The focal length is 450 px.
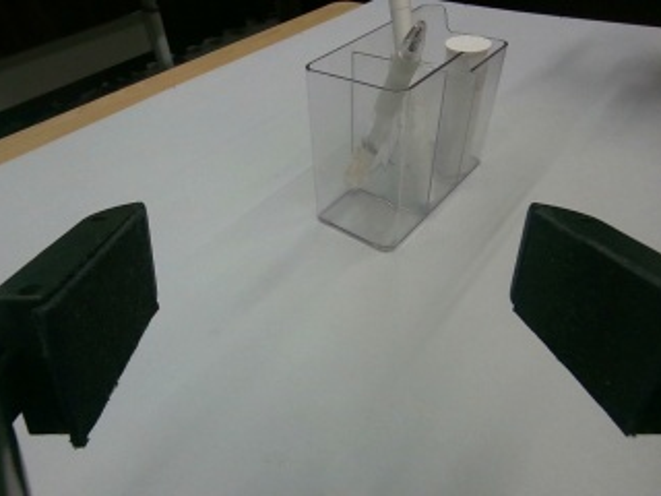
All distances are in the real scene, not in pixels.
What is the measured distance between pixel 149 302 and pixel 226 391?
13.4 cm

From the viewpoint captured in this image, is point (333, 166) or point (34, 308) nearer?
point (34, 308)

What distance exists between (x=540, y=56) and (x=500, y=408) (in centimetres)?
42.3

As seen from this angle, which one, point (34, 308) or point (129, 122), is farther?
point (129, 122)

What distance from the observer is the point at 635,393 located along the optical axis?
0.073 metres

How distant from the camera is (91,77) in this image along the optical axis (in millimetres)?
1729

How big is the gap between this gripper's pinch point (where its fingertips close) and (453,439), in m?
0.131

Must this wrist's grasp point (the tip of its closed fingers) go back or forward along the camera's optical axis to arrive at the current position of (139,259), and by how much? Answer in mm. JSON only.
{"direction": "back", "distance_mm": 22}

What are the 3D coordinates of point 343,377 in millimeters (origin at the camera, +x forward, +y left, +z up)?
(215, -6, -62)

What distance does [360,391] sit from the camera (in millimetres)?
209

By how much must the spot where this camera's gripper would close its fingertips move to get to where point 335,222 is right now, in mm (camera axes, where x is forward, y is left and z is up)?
(183, -5, 12)

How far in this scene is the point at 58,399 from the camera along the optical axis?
63mm

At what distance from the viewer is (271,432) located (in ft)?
0.641

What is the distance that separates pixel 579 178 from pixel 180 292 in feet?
0.920

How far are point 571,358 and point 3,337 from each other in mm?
96

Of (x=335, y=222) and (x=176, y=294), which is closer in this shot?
(x=176, y=294)

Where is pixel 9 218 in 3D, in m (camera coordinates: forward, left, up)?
(0.320, 0.242, 0.023)

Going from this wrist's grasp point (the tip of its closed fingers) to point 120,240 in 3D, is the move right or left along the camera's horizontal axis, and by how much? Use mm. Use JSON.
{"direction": "left", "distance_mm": 35}

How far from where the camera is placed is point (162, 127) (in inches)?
16.34

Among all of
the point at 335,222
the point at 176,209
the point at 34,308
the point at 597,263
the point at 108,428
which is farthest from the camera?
the point at 176,209

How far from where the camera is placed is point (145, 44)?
176.9cm

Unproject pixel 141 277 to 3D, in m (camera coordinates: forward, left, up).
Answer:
(0.086, 0.037, -0.006)

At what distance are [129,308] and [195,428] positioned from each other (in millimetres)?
137

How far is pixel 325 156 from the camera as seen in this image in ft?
0.859

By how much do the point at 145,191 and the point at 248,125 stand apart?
12.0cm

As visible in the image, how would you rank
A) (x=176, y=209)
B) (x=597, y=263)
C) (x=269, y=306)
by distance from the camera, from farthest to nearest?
(x=176, y=209), (x=269, y=306), (x=597, y=263)

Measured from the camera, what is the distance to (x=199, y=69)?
1.821ft
